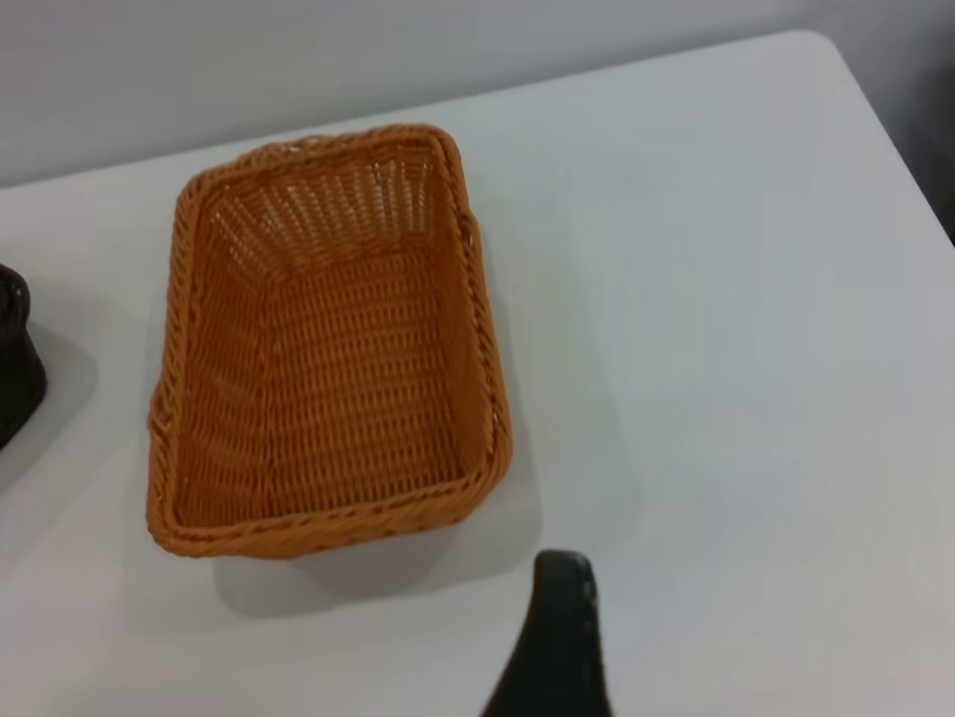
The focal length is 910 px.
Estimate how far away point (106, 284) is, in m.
0.727
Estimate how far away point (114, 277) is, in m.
0.729
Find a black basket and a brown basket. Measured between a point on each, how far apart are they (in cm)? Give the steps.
Black basket: pixel (21, 369), depth ~ 64.1 cm
Brown basket: pixel (330, 411), depth ~ 61.7 cm
Offset in the image plane ~ 22.1 cm
Depth offset = 64.1 - 61.7 = 2.4 cm
Total distance = sqrt(offset in the image plane**2 + depth offset**2) = sqrt(22.1**2 + 2.4**2) = 22.2 cm
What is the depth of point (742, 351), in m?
0.584
